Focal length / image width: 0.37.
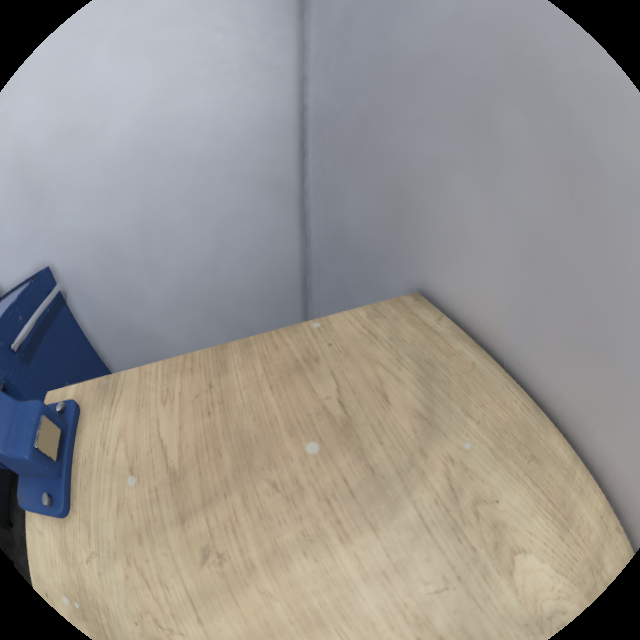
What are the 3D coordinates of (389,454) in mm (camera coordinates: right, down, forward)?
(65, 125, 189)

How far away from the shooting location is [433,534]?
0.404 ft

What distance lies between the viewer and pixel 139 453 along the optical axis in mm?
169

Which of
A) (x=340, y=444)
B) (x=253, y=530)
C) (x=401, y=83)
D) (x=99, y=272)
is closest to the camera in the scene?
(x=253, y=530)

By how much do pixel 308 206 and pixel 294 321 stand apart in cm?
55.0

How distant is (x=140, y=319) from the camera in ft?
2.567

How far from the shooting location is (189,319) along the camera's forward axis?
2.921 feet

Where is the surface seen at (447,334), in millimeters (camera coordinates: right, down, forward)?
(189, 22, 316)

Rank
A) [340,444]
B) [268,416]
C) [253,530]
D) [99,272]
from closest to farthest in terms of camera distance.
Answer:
[253,530]
[340,444]
[268,416]
[99,272]

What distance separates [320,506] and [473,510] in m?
0.141

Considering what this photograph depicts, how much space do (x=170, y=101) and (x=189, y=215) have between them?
1.360ft

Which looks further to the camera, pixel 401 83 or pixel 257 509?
pixel 401 83

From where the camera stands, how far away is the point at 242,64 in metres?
0.400

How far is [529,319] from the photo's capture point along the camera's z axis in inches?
8.37

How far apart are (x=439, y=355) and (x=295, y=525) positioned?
0.259 m

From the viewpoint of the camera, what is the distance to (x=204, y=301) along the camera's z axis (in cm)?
87.6

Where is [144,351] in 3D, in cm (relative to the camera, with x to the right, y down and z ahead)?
(-80.1, 14.4, 86.8)

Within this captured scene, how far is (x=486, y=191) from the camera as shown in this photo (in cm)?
21.9

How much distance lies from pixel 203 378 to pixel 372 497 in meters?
0.223

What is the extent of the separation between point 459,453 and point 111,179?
1.035 metres

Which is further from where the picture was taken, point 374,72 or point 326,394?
point 374,72

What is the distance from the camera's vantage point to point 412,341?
306 millimetres

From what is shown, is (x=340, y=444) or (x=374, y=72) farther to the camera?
(x=374, y=72)
